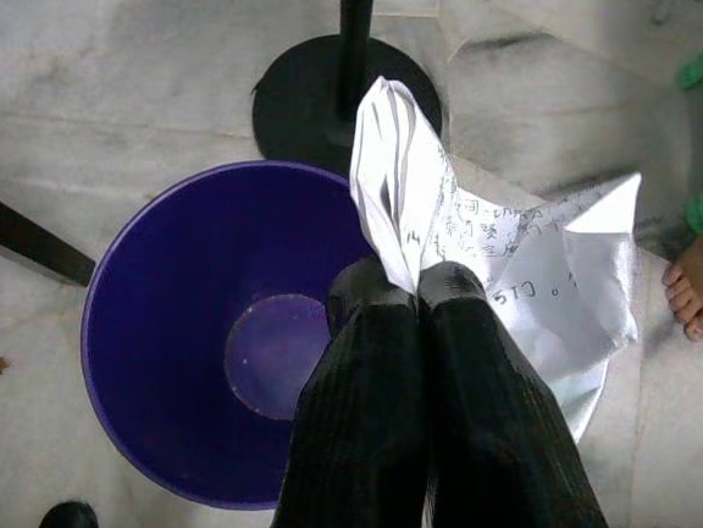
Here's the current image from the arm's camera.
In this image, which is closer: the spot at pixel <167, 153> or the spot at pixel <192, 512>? spot at pixel <192, 512>
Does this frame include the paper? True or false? True.
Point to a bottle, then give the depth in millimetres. Not in frame.
